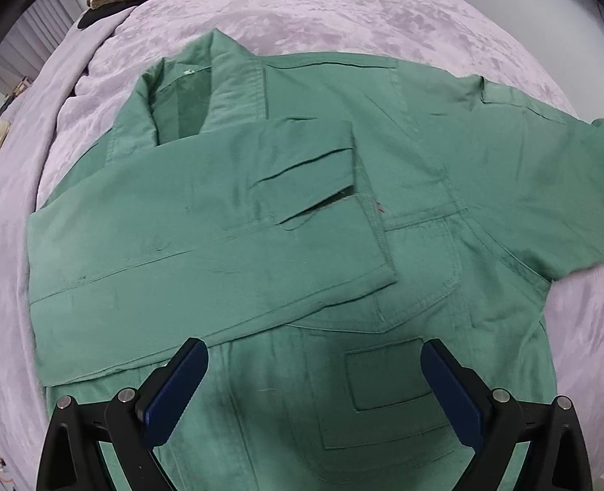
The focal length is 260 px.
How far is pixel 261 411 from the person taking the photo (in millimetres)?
143

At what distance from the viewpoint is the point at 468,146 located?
173mm

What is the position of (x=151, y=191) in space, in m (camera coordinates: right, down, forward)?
(-0.130, -0.048, 0.192)

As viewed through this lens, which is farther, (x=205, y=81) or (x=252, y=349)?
(x=205, y=81)

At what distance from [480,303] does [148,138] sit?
1.035 feet

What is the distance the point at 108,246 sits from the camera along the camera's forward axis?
7.17 inches

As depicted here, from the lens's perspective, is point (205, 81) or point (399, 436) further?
point (205, 81)

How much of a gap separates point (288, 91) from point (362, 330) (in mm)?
204

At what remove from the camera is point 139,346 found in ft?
0.52

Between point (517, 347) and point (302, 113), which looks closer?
point (517, 347)

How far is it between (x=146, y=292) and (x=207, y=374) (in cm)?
7.8

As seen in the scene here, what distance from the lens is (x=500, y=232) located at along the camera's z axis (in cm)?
15.3

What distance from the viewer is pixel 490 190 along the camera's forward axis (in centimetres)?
16.2

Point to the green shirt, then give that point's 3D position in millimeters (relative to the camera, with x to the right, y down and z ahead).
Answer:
[395, 240], at (63, -4, 166)

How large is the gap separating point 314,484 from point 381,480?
0.05 m

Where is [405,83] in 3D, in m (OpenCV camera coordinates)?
(0.092, -0.152, 0.190)

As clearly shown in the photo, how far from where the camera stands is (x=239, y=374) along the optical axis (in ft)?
0.49

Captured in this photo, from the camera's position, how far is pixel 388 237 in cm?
16.6
